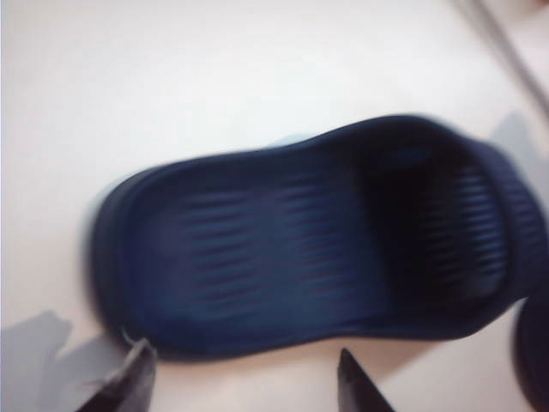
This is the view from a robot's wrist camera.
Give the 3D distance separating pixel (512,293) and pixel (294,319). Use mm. 90 millimeters
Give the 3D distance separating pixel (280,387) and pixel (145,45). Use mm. 173 millimeters
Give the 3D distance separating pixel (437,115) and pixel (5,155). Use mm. 259 millimeters
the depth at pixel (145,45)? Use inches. 7.3 inches
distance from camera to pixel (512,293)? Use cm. 16.1 centimeters
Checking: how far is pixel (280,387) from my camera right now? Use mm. 182 millimeters
